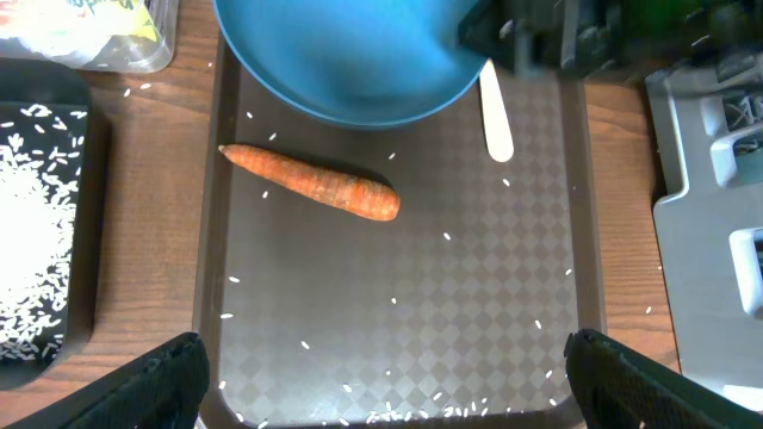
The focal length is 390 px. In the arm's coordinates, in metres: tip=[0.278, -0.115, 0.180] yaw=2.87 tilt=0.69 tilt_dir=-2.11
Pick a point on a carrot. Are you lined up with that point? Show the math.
Carrot: pixel (348, 192)
Going straight down, the gripper lands at: (325, 313)
Gap right in the picture ≈ 0.010 m
Gap up in the picture ≈ 0.083 m
Picture right, in the arm's axes = (cos(yaw), sin(yaw)) = (cos(2.87), sin(2.87)) = (-0.963, 0.268)
Picture up, in the arm's axes = (-sin(yaw), cos(yaw)) = (-0.268, -0.963)
Move = gap right * picture right + gap up * picture up = 0.010 * (-0.963, 0.268) + 0.083 * (-0.268, -0.963) = (-0.032, -0.077) m
Goal = tip + move = (0.278, -0.115) + (-0.032, -0.077) = (0.246, -0.192) m
Distance to move = sqrt((-0.032)^2 + (-0.077)^2) = 0.083 m
Lined up (within 0.02 m)? 0.083 >= 0.02, so no
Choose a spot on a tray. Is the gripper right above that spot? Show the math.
Tray: pixel (308, 267)
Going straight down, the gripper lands at: (325, 313)
Gap right in the picture ≈ -0.014 m
Gap up in the picture ≈ 0.032 m
Picture right, in the arm's axes = (cos(yaw), sin(yaw)) = (cos(2.87), sin(2.87)) = (-0.963, 0.268)
Picture up, in the arm's axes = (-sin(yaw), cos(yaw)) = (-0.268, -0.963)
Move = gap right * picture right + gap up * picture up = -0.014 * (-0.963, 0.268) + 0.032 * (-0.268, -0.963) = (0.005, -0.035) m
Goal = tip + move = (0.278, -0.115) + (0.005, -0.035) = (0.283, -0.150) m
Distance to move = sqrt(0.005^2 + (-0.035)^2) = 0.035 m
Lined up (within 0.02 m)? 0.035 >= 0.02, so no
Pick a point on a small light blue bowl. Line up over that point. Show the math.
Small light blue bowl: pixel (364, 61)
Going straight down, the gripper lands at: (325, 313)
Gap right in the picture ≈ 0.022 m
Gap up in the picture ≈ 0.198 m
Picture right, in the arm's axes = (cos(yaw), sin(yaw)) = (cos(2.87), sin(2.87)) = (-0.963, 0.268)
Picture up, in the arm's axes = (-sin(yaw), cos(yaw)) = (-0.268, -0.963)
Move = gap right * picture right + gap up * picture up = 0.022 * (-0.963, 0.268) + 0.198 * (-0.268, -0.963) = (-0.074, -0.185) m
Goal = tip + move = (0.278, -0.115) + (-0.074, -0.185) = (0.204, -0.300) m
Distance to move = sqrt((-0.074)^2 + (-0.185)^2) = 0.199 m
Lined up already (within 0.02 m)? 0.199 >= 0.02, so no
